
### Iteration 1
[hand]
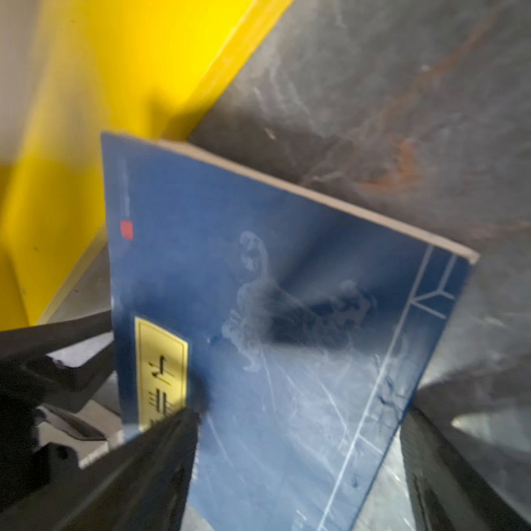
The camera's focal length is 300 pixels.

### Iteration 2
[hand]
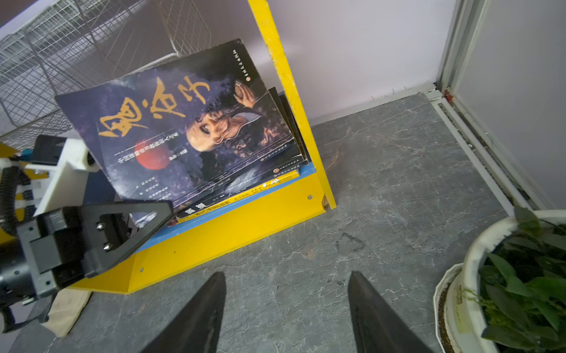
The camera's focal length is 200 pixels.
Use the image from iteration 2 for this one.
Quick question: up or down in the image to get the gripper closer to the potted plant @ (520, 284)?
down
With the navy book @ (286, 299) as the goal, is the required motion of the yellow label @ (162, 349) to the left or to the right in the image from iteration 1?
right
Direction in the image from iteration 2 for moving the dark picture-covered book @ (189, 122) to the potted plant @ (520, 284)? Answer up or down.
down
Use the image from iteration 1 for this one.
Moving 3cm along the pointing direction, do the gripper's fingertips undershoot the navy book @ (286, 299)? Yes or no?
no
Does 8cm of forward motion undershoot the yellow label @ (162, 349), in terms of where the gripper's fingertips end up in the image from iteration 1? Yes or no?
no
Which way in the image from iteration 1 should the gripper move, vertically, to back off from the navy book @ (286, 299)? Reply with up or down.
down
